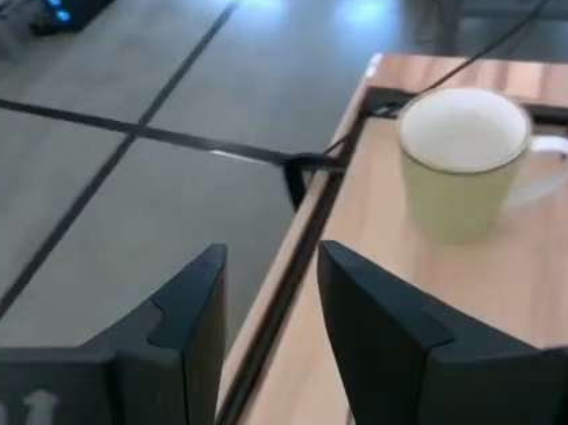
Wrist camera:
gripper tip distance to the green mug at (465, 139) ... 28.1 centimeters
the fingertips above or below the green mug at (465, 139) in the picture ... below
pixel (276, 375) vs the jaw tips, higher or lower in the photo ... lower
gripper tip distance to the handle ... 40.4 centimeters
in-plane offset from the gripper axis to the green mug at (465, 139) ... right by 16.6 centimeters / down by 2.5 centimeters
